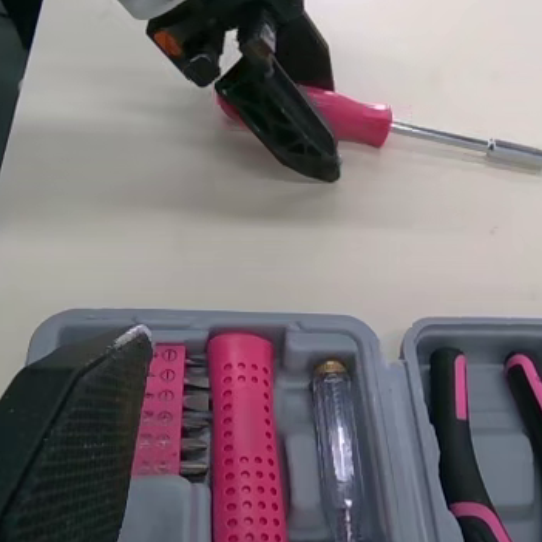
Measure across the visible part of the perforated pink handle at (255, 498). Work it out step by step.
Actual size ≈ 2.2 cm
Endpoints: (211, 500), (284, 498)
Size in pixels = √((284 − 211)² + (500 − 498)²) = 73 px
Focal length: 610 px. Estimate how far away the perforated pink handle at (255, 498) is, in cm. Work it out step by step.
Distance = focal length × actual size ÷ size in pixels = 610 × 2.2 ÷ 73 = 18.4 cm
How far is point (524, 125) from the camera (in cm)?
33.2
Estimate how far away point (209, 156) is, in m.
0.279
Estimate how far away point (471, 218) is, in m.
0.283
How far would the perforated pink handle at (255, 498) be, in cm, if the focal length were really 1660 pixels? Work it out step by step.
Distance = focal length × actual size ÷ size in pixels = 1660 × 2.2 ÷ 73 = 50.0 cm
